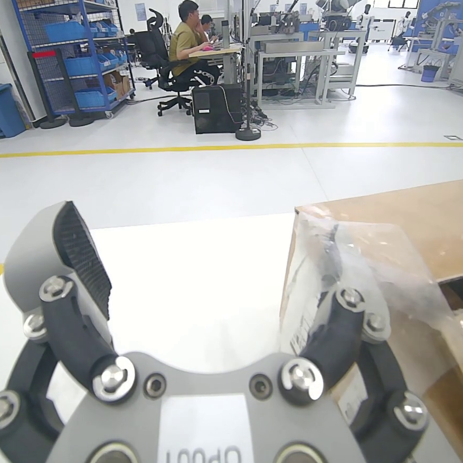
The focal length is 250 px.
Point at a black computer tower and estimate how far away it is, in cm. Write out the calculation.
Pixel: (217, 112)
Edge pixels: (192, 109), (240, 108)
Size in the image = √((240 - 192)² + (109 - 108)²) = 48 px
Actual size ≈ 48.5 cm
Depth = focal length × actual size / size in the image = 250 × 48.5 / 48 = 252.6 cm
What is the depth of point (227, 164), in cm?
208.5
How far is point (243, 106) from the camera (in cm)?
260.2
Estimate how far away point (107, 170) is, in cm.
214.1
